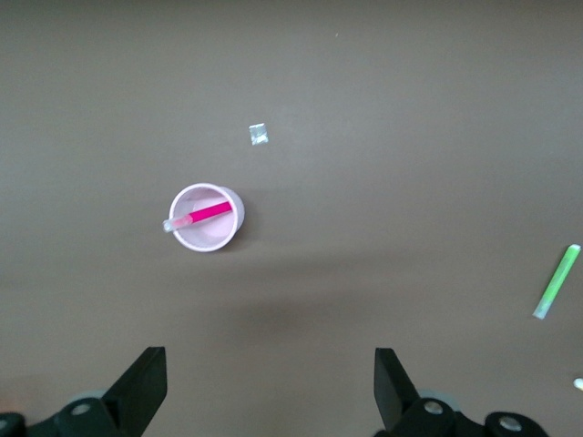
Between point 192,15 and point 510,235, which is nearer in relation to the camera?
point 192,15

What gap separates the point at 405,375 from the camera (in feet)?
0.412

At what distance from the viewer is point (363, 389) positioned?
0.598m

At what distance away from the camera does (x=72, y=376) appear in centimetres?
58.1

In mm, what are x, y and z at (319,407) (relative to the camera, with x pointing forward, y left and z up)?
(601, -43, -317)

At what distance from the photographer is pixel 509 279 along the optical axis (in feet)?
1.891

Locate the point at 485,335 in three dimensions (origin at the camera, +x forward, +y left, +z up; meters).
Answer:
(0.588, -0.322, -0.190)

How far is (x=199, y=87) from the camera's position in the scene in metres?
0.528

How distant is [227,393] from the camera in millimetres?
595

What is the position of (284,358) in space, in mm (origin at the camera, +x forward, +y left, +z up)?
(588, 16, -227)

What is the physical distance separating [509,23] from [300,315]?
550 millimetres

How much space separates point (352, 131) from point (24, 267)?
0.557 m

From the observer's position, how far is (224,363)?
588 mm

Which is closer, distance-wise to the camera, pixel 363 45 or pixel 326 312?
pixel 363 45

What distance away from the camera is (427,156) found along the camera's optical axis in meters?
0.548

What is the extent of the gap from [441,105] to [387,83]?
8.9cm

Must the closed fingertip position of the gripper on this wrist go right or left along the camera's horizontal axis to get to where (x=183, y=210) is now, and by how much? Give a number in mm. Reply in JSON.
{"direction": "left", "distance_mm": 146}

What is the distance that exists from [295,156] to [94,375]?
0.492m

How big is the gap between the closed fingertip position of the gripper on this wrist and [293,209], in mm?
399

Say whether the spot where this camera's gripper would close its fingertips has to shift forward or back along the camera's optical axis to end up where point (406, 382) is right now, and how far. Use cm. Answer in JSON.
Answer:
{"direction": "back", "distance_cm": 4.4}

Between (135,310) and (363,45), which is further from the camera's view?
(135,310)

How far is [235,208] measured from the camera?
0.482 meters

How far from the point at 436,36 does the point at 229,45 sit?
310mm

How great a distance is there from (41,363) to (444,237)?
68.9 cm

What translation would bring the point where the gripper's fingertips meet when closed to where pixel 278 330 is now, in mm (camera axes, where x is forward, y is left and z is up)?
(417, 16, -117)
